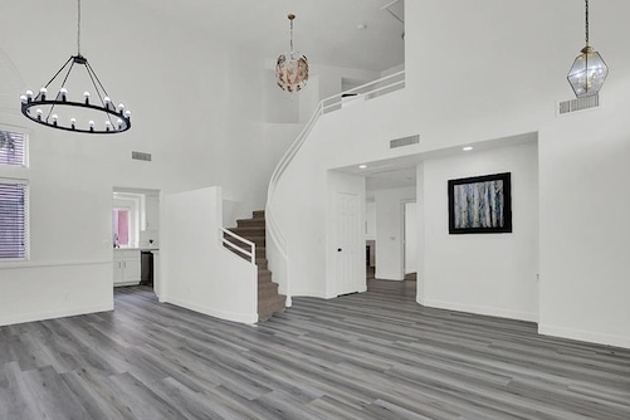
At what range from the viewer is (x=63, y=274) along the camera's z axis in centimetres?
629

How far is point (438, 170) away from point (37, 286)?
303 inches

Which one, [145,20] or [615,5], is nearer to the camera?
[615,5]

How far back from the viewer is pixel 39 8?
618 cm

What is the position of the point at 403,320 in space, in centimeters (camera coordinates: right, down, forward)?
(144, 183, 625)

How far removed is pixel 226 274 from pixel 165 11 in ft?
20.1

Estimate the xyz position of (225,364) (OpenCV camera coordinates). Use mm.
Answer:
(-1031, 1757, 4093)

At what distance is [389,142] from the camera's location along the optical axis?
707 cm

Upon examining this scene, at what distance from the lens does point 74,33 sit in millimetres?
6587

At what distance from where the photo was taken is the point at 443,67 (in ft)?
21.1

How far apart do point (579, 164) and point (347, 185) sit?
442cm

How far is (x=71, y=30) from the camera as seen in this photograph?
655cm

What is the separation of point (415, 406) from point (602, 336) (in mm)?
3408

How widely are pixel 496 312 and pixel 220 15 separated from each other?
8.38 metres

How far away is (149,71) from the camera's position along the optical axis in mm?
7696

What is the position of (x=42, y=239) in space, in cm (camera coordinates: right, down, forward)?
(-485, 52, 606)

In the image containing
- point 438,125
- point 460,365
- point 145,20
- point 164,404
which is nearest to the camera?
point 164,404

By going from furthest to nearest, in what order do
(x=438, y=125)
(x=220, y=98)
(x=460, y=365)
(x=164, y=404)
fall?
1. (x=220, y=98)
2. (x=438, y=125)
3. (x=460, y=365)
4. (x=164, y=404)

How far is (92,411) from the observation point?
2908 mm

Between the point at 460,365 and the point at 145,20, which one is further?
the point at 145,20

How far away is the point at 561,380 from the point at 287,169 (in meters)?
6.31

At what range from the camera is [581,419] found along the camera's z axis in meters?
3.08

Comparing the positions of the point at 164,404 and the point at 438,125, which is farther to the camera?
the point at 438,125
